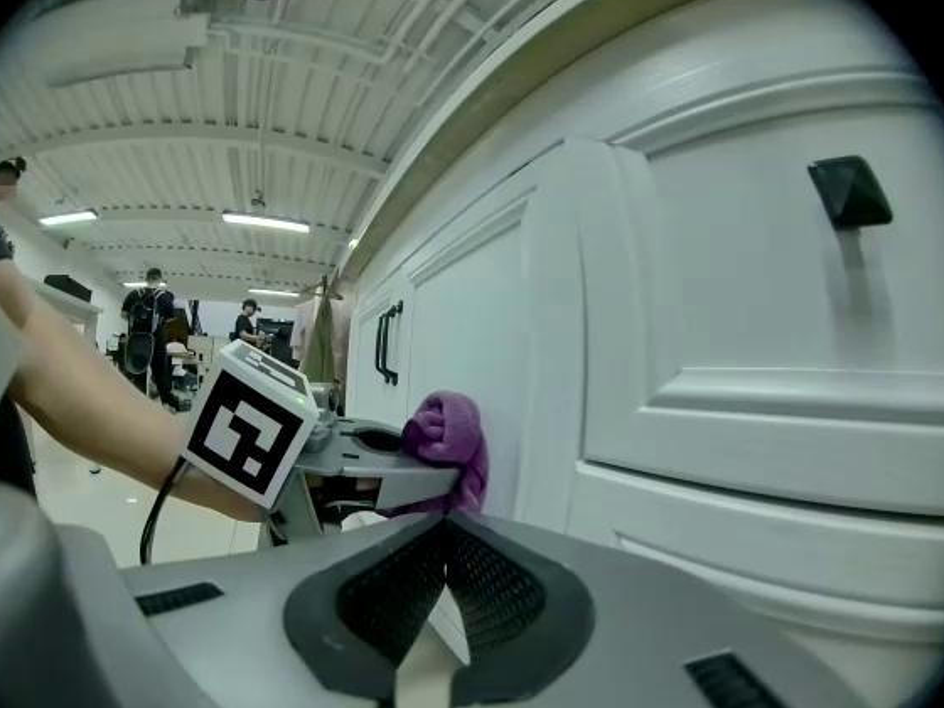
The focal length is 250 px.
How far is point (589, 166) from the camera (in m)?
0.118
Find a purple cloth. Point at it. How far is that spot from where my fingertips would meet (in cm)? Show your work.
Where the fingertips would meet: at (431, 508), depth ≈ 10.7 cm
Purple cloth: at (445, 432), depth ≈ 18.3 cm
Forward = object depth − fingertip depth = 18.3 − 10.7 = 7.6 cm
Right of the fingertips ≈ 0.6 cm
Down from the fingertips ≈ -2.1 cm
Total distance = √(forward² + right² + down²) = √(7.6² + 0.6² + (-2.1)²) = 7.9 cm
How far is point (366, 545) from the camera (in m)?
0.075
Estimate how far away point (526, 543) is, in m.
0.076
